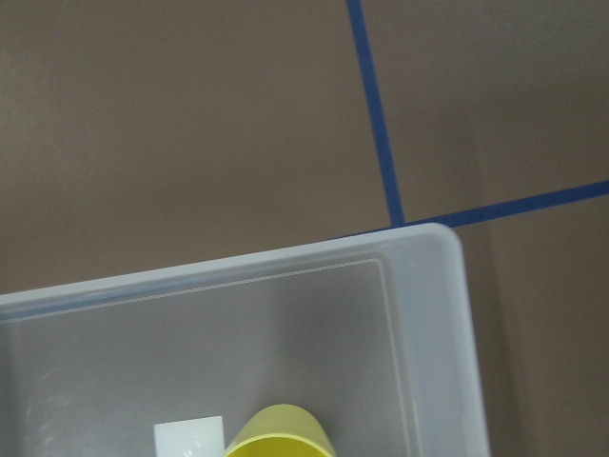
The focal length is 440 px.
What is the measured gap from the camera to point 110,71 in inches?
12.71

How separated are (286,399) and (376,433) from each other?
0.230 feet

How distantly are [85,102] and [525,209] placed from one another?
339 millimetres

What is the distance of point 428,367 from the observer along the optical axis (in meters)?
0.325

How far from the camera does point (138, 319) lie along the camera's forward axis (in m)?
0.315

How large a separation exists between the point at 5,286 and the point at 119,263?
8.0 cm

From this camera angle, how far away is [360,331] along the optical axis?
12.80 inches

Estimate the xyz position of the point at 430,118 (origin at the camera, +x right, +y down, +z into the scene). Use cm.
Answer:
(9.6, -8.6, 33.8)

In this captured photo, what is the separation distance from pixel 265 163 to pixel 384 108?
0.329 feet

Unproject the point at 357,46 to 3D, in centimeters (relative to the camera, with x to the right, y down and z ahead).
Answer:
(4.0, -14.1, 33.7)

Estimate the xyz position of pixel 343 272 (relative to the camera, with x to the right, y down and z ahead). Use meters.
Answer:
(0.028, 0.031, 0.326)

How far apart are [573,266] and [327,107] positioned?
0.737ft

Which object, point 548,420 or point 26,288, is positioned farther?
point 548,420

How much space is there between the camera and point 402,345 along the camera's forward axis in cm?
32.6

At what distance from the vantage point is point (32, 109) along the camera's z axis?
12.52 inches

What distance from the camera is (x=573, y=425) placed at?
0.335 m

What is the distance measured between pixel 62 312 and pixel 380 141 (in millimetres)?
261

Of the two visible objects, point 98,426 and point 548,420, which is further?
point 548,420

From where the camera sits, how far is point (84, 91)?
32.1 centimetres

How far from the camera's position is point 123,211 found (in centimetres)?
31.9
